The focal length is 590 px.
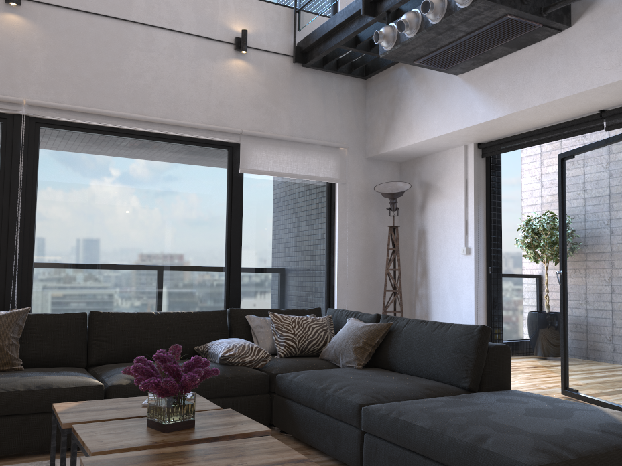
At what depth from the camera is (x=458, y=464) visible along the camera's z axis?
217cm

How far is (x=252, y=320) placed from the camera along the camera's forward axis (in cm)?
429

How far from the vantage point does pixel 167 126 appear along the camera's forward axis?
15.2ft

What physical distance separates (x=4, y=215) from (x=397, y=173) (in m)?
3.37

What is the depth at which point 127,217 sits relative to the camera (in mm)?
4552

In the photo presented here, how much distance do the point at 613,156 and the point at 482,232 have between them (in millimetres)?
1116

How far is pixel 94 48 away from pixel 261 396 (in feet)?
9.28

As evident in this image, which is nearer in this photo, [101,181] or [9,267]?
[9,267]

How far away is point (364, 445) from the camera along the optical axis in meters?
2.71

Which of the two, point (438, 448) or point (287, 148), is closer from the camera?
point (438, 448)

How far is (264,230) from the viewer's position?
5.09 meters

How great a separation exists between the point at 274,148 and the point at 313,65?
0.86 meters

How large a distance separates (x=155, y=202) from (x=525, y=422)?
3269 millimetres

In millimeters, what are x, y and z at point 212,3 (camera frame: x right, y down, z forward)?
(-813, -1894, 4900)

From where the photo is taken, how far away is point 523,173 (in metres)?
8.47

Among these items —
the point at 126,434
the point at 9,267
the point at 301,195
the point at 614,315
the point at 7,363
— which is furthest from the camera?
the point at 301,195

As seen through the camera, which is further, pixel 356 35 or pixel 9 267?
pixel 356 35

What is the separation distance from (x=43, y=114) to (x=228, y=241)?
65.6 inches

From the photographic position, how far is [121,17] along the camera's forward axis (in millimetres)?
4542

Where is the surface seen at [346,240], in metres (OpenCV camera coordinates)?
(0.32, 0.07, 5.38)

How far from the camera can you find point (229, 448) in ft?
6.48

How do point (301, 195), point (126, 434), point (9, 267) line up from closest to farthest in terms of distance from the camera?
point (126, 434) < point (9, 267) < point (301, 195)

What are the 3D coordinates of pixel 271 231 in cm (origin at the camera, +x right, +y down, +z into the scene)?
(-34, -1, 512)
